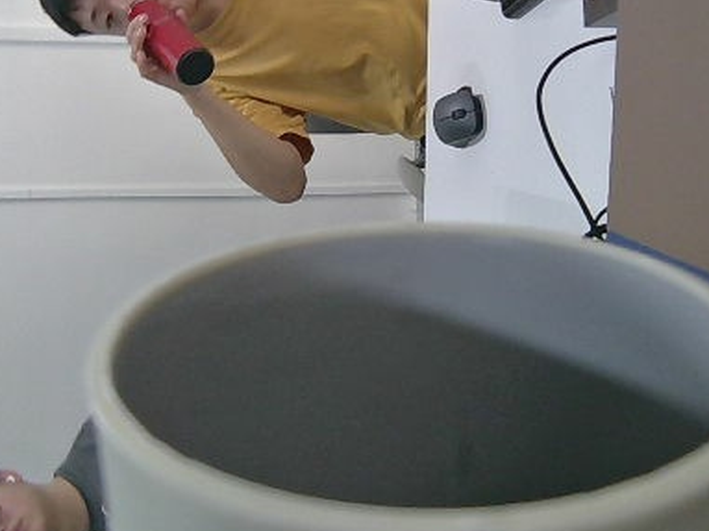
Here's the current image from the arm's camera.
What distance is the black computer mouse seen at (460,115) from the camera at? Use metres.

1.020

